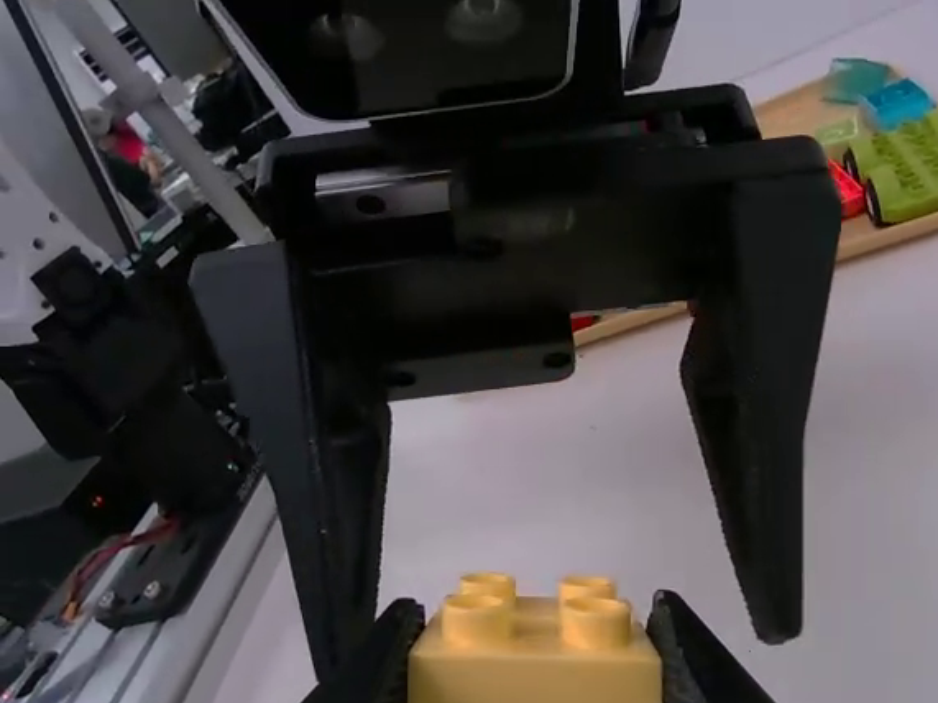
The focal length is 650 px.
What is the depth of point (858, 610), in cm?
23.1
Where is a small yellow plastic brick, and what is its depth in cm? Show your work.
Pixel: (531, 689)
Endpoints: (409, 678), (659, 678)
Size in the image = 659 - 409 = 250 px
Real size ≈ 3.0 cm
Depth = focal length × real size / size in the image = 650 × 3.0 / 250 = 7.8 cm
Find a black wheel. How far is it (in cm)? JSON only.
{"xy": [871, 188], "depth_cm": 36.9}
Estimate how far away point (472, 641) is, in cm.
8.1
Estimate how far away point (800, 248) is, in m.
0.111
